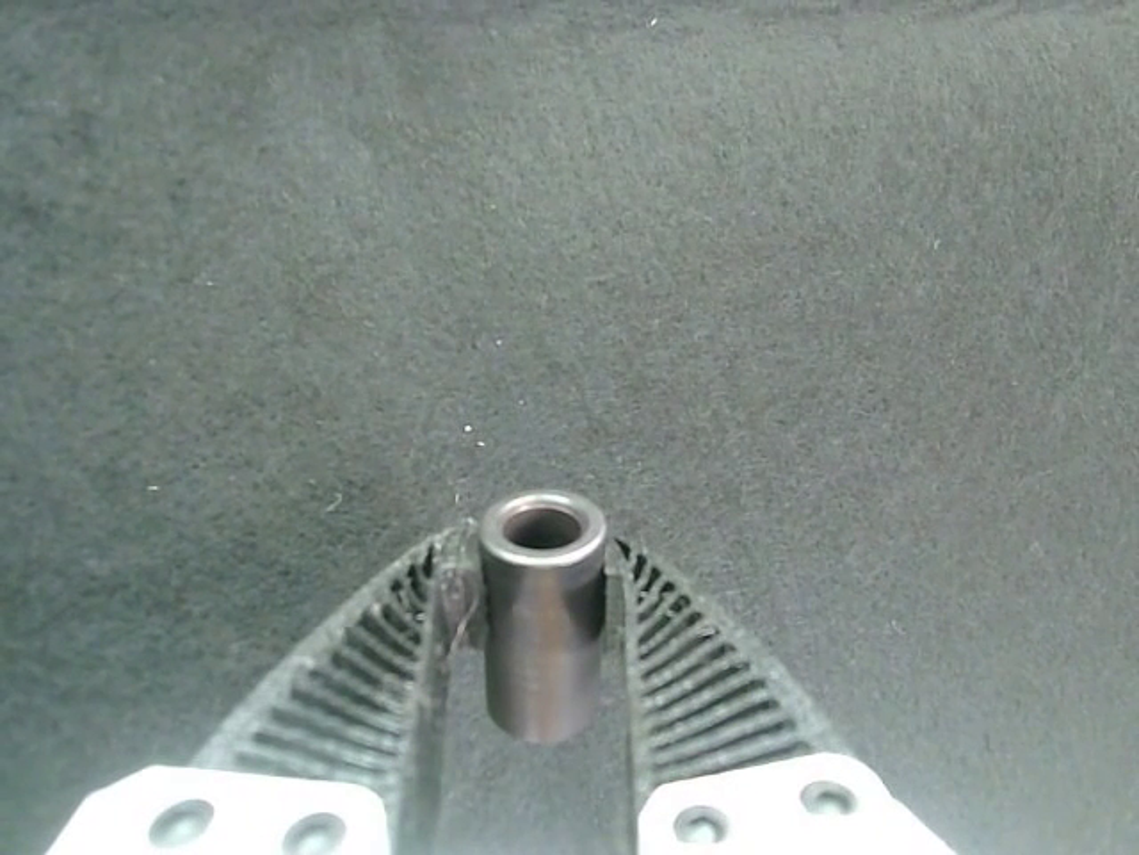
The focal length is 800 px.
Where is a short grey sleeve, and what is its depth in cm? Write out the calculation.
Position in the image: (543, 615)
Endpoints: (542, 490), (542, 743)
Apparent size = 743 − 490 = 253 px
Physical size ≈ 4.1 cm
Distance from the camera = focal length × physical size / apparent size = 800 × 4.1 / 253 = 13.0 cm
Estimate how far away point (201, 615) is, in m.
0.141
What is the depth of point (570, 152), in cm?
19.1
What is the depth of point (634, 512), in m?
0.173
